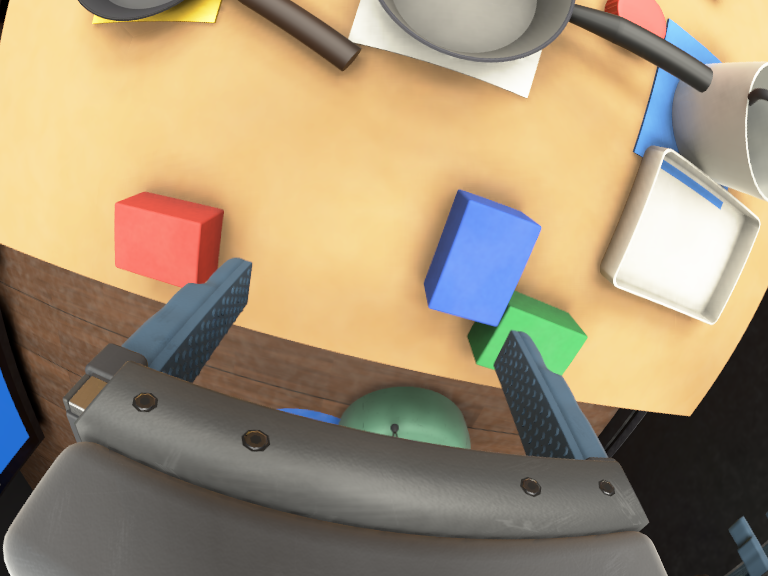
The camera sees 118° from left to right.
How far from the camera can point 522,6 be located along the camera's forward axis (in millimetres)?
209

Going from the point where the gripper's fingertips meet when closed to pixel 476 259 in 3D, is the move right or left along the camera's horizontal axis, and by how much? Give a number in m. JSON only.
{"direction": "right", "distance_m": 0.066}

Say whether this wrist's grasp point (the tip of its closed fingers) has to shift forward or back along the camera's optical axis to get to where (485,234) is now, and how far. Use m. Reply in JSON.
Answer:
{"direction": "forward", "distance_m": 0.094}

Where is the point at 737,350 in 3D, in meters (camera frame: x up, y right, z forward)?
(-0.225, 1.273, 0.894)

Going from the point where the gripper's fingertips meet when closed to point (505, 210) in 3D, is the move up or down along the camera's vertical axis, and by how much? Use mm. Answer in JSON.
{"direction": "up", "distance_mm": 67}

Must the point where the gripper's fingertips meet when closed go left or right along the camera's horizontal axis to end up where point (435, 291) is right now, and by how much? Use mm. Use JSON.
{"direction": "right", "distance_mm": 38}

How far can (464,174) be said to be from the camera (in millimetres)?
272

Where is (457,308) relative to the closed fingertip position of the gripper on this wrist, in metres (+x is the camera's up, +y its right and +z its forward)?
(-0.003, 0.056, 0.118)

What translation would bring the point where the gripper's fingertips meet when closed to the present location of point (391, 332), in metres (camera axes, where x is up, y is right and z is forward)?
(-0.028, 0.008, 0.180)

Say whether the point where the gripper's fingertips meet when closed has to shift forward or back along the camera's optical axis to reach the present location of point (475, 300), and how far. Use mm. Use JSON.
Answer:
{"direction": "forward", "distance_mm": 115}

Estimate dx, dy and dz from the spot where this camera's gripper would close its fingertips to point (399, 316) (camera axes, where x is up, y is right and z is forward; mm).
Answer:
(-13, 15, 173)

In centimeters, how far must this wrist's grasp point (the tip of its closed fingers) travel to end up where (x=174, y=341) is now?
8.5

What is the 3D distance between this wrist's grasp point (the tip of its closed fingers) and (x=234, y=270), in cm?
6.1

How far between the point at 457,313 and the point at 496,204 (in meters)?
0.087

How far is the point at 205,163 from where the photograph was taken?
26.8 centimetres

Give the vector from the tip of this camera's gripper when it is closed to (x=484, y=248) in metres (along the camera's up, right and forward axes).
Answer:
(0.040, 0.071, 0.098)

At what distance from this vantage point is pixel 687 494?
0.902 m

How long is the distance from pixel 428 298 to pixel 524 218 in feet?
0.302

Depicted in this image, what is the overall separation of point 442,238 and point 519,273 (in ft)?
0.215

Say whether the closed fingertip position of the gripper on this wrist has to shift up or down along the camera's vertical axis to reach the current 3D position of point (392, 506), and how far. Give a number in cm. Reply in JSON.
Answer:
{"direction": "down", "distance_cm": 2.1}
